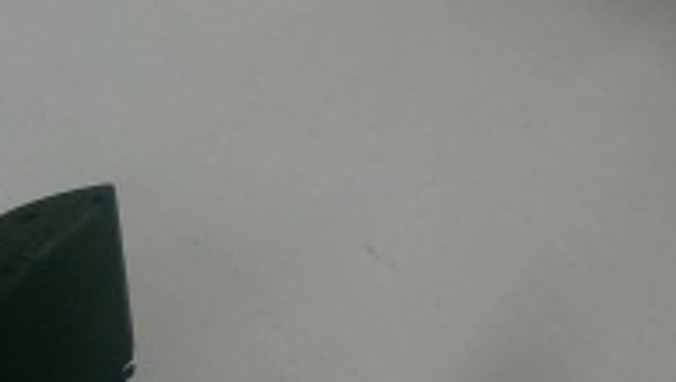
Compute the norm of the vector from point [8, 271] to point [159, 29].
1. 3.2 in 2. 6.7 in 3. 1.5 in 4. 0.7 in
2
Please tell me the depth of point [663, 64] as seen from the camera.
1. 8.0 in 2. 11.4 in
2
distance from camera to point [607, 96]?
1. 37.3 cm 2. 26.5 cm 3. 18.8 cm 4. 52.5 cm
2
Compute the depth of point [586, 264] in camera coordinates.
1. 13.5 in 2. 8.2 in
2
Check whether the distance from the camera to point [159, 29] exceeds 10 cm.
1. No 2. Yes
2
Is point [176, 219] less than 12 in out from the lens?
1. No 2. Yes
2
